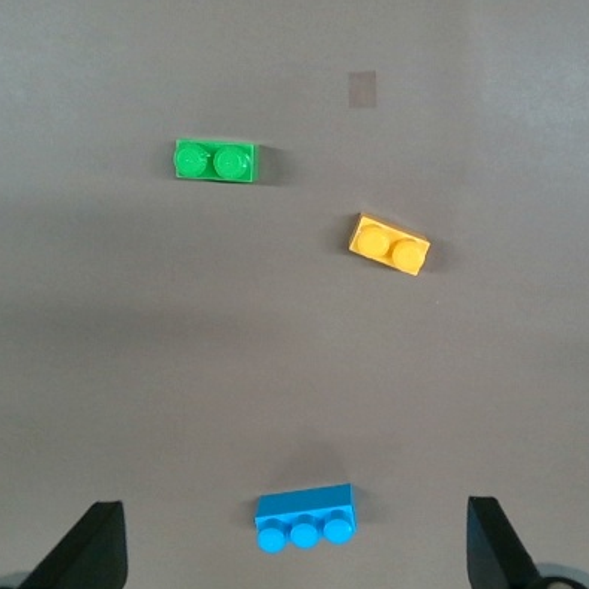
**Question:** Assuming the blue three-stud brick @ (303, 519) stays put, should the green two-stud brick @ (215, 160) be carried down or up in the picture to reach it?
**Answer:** down

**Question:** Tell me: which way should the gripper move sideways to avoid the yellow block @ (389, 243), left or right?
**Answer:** left

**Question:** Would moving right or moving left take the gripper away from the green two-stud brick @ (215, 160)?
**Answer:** right

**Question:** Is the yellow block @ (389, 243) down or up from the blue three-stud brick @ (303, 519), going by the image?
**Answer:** up

